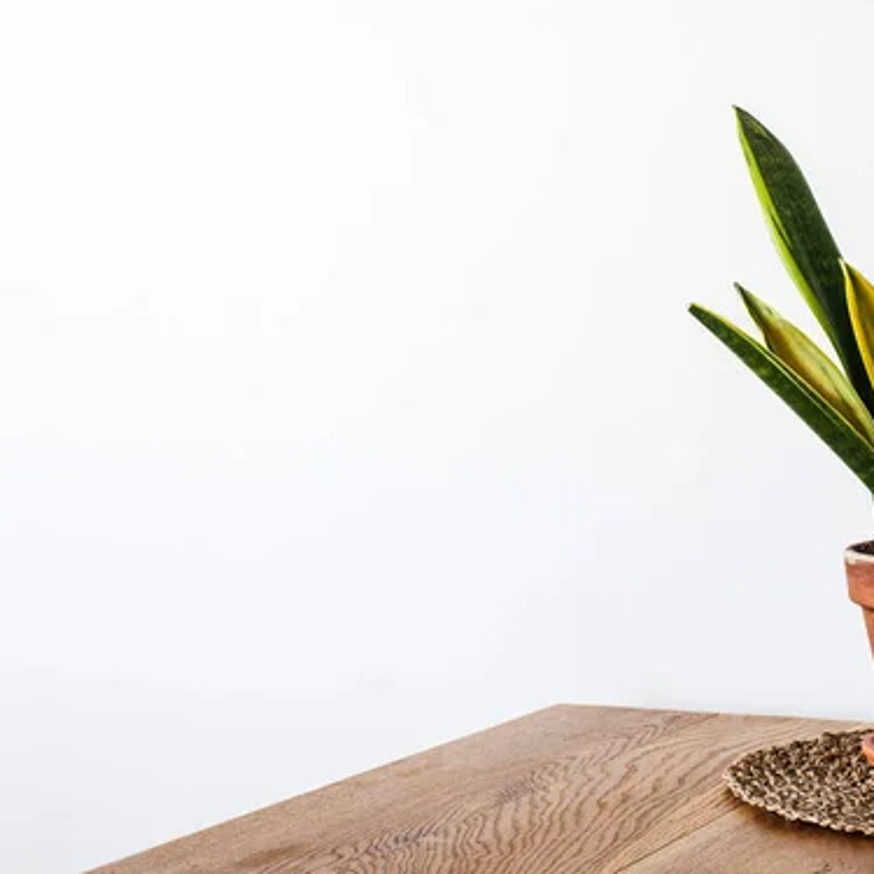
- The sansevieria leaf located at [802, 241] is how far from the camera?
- 1.697m.
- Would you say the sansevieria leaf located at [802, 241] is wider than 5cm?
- Nope.
